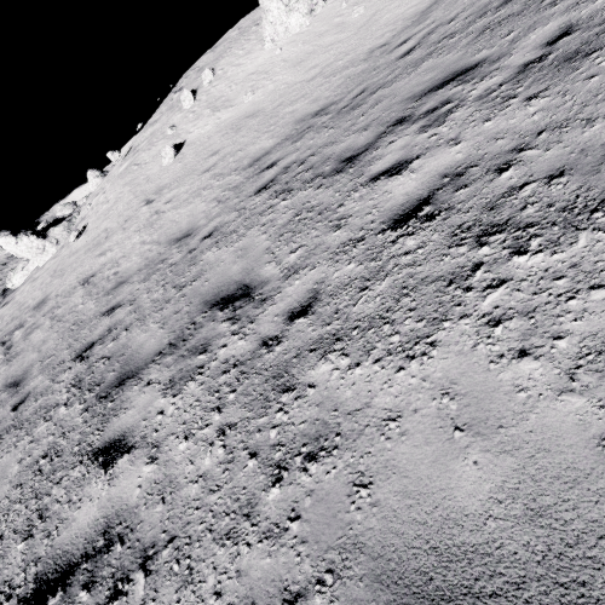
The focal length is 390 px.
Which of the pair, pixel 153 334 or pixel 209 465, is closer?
pixel 209 465

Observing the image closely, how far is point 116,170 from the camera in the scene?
1941 cm

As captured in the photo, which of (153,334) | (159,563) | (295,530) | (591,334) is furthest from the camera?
(153,334)

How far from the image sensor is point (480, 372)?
2.03 metres

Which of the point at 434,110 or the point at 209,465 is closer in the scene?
the point at 209,465

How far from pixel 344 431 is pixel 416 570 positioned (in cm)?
83

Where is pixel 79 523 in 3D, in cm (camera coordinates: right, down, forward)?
(-185, 182, 353)

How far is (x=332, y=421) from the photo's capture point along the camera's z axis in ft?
8.25

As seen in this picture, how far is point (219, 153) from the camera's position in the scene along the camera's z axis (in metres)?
10.9

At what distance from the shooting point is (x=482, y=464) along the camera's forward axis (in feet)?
5.75

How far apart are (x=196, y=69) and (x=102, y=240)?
1099cm

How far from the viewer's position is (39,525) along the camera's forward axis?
12.8 ft

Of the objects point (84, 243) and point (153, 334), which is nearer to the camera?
point (153, 334)

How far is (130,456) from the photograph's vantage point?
3.75 metres

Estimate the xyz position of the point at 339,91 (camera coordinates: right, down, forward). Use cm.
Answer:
(88, -500, 872)

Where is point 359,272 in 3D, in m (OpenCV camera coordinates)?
(0.52, -0.28, 3.41)

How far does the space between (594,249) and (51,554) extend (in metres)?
4.56

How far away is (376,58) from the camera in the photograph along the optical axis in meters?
8.66

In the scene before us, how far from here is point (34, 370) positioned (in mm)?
7675

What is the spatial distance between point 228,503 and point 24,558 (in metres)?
2.34

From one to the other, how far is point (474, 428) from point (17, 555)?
4140 millimetres

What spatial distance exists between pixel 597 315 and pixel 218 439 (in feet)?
8.75

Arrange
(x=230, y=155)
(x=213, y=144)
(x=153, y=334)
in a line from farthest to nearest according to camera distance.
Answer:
(x=213, y=144), (x=230, y=155), (x=153, y=334)
